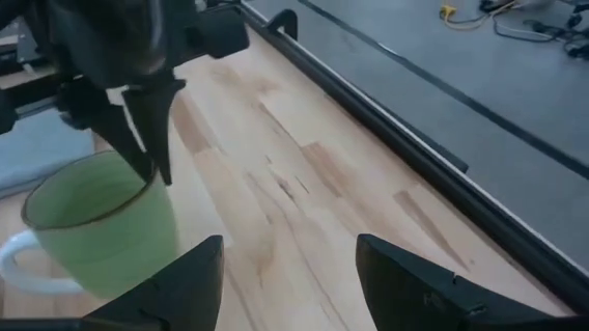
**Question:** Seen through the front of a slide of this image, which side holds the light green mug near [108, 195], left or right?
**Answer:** Left.

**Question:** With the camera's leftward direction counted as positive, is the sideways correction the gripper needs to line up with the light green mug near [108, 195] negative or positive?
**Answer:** Positive.

